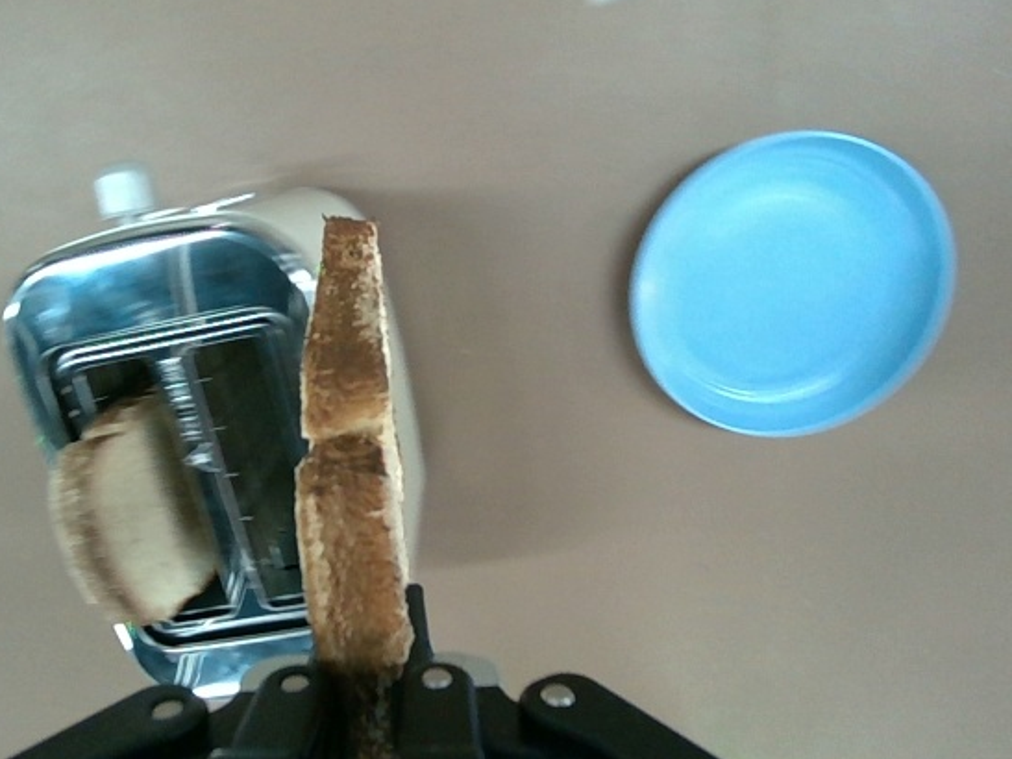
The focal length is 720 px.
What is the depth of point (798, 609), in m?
0.550
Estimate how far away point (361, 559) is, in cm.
12.2
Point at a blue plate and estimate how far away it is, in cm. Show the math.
Location: (792, 289)
Edge pixels: (631, 284), (951, 284)
Size in pixels = 951 - 631 = 320 px
Physical size ≈ 20.2 cm
Distance = focal length · physical size / size in pixels = 720 · 20.2 / 320 = 45.5 cm
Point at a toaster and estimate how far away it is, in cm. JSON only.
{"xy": [184, 304], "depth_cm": 31.0}
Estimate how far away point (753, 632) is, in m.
0.559
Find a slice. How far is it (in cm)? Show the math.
Location: (130, 522)
Edge pixels: (94, 421), (164, 619)
Size in pixels = √((164 - 94)² + (619 - 421)²) = 210 px
Physical size ≈ 9.6 cm
Distance = focal length · physical size / size in pixels = 720 · 9.6 / 210 = 32.9 cm
